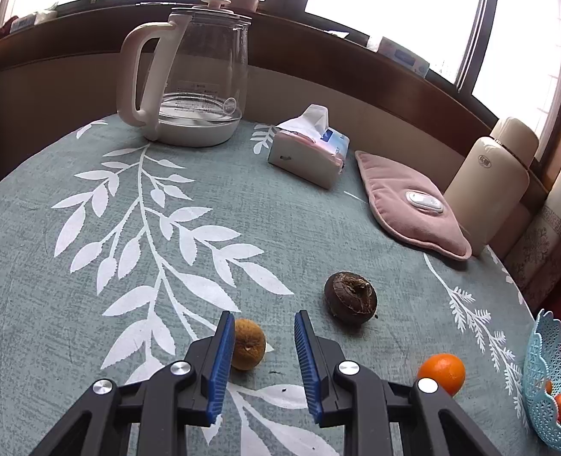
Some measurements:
**I'm checking: the tissue pack at (310,149) further than 0.2 m from the camera? True or false?**
true

**For the log: distance between the tissue pack at (310,149) and the dark brown fruit at (351,294) in m?**
0.201

**Need depth of the dark brown fruit at (351,294) from the camera. (in m)**
0.175

**How much distance separates the camera from the spot at pixel (430,137) in m?**
0.532

**Seen from the camera, which is farther off, the small brown-yellow fruit at (249,344) or the spot at pixel (166,278)?**
spot at pixel (166,278)

**how far away is the spot at pixel (63,288) from the camera in this shot
(in m)**
0.121

**Give the depth of the spot at pixel (333,386) relative to the camera. (in m)**
0.071

**What's the depth of the spot at pixel (213,377) in this frame in m?**
0.068

